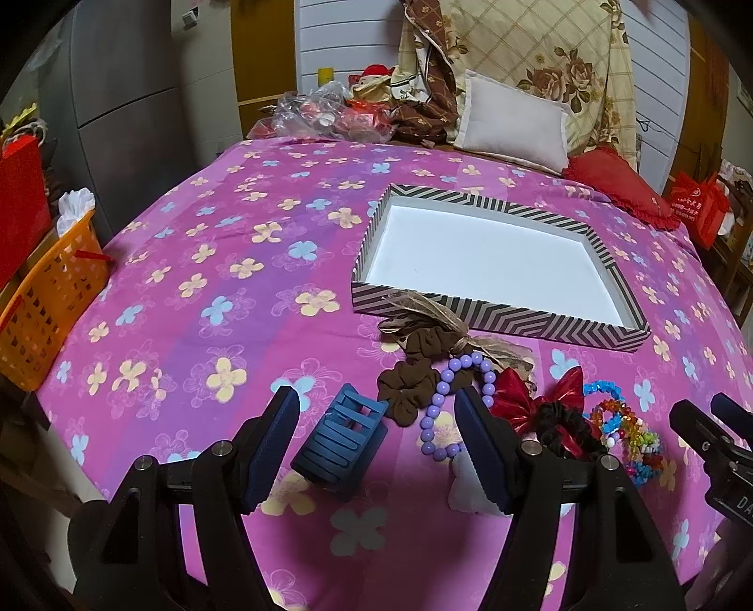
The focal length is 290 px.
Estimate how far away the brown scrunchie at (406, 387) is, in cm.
21.1
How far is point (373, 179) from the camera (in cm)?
49.5
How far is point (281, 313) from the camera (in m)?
0.27
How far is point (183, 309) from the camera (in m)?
0.27
